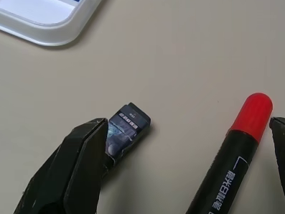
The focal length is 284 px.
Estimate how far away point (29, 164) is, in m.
0.145
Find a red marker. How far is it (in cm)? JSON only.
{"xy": [225, 170], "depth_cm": 13.4}
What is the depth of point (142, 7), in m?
0.199
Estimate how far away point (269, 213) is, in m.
0.153
